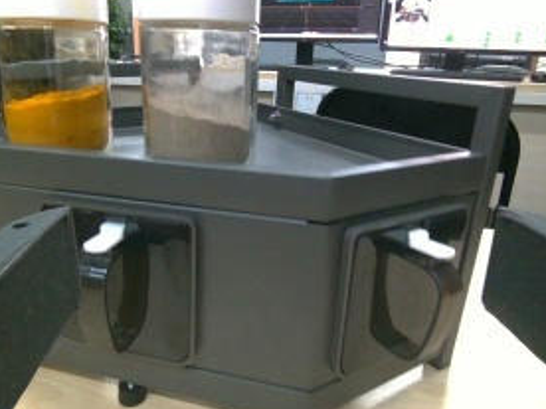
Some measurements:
What is the depth value of point (x=511, y=147), in centimetres?
Answer:
89.8 cm.
Please compute the straight-line distance between point (x=101, y=16) and point (x=190, y=129). (Unit: centimetres)
Answer:
8.6 cm.
Which one's further back, point (x=303, y=176) or point (x=430, y=161)?
Answer:
Point (x=430, y=161).
Say the depth of point (x=418, y=28). (Unit: centimetres)
Answer:
166.8 cm.
If I drew a straight line from point (x=196, y=85) to point (x=430, y=161), how long would it be, in centimetres?
Answer:
11.7 cm.
How far are point (x=303, y=176) and point (x=418, y=28) from each other, in centimetres?
Answer:
171.6 cm.
What's the depth of point (x=101, y=16) in this frame, in centimetres?
Answer:
22.5 cm.
What's the depth of point (x=196, y=85) in this frame, in centimetres?
Answer:
20.0 cm.
